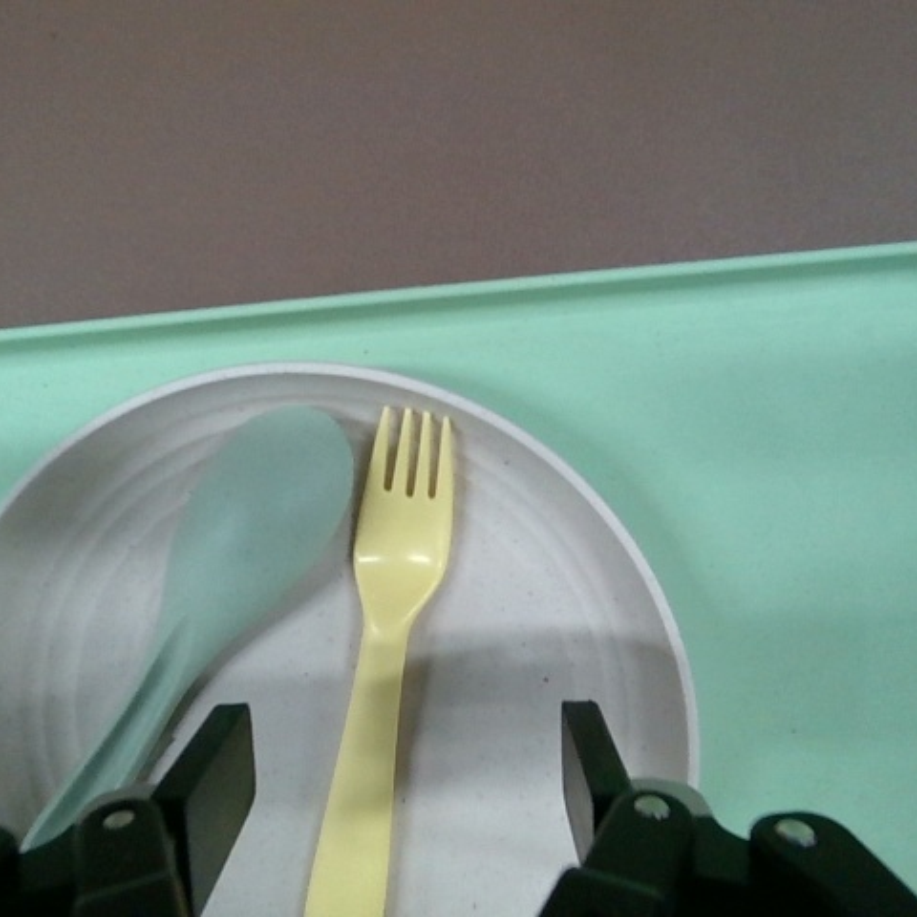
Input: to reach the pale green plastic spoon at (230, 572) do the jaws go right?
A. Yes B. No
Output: B
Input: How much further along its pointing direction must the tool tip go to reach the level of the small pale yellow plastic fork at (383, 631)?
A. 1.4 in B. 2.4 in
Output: A
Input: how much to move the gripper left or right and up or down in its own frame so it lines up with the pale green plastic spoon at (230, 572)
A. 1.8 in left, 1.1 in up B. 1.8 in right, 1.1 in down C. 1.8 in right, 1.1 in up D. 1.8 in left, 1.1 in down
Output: A
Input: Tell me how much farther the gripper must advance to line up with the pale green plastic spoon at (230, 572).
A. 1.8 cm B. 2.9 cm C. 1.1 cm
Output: B
